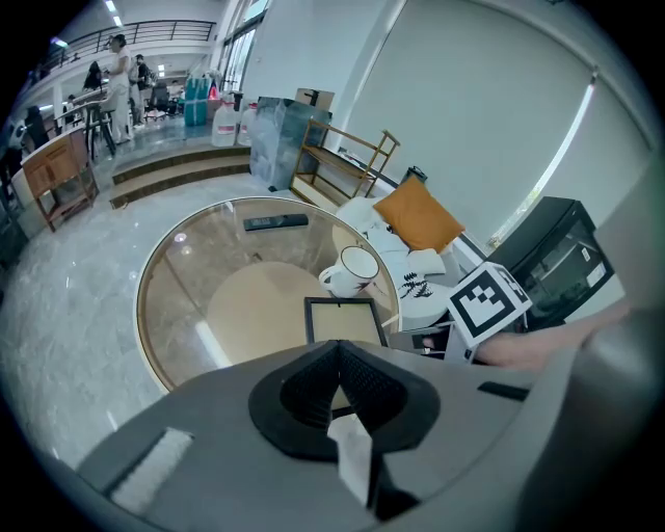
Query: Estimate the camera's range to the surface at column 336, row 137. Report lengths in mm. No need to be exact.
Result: about 1397 mm
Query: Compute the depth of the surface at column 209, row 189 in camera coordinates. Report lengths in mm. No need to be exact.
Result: about 1094 mm
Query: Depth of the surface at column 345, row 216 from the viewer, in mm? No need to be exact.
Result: about 922 mm
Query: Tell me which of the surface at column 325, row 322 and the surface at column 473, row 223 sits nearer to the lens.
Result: the surface at column 325, row 322
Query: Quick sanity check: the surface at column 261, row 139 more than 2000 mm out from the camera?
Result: no
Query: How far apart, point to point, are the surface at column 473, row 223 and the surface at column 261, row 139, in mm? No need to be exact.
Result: about 2007 mm
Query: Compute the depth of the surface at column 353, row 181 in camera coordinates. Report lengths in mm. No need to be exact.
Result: about 1368 mm
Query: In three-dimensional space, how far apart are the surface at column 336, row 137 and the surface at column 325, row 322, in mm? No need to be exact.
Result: about 1824 mm
